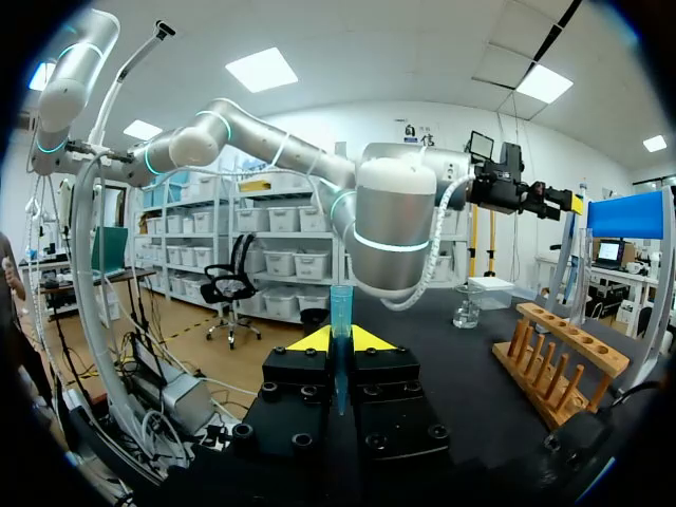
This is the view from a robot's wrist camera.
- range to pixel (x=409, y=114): 2.3 meters
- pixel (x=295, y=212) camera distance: 2.0 meters
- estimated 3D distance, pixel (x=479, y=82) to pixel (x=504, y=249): 1.9 meters
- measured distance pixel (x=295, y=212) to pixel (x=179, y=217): 1.8 meters
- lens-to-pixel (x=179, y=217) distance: 2.4 meters
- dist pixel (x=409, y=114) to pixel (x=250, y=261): 2.4 meters
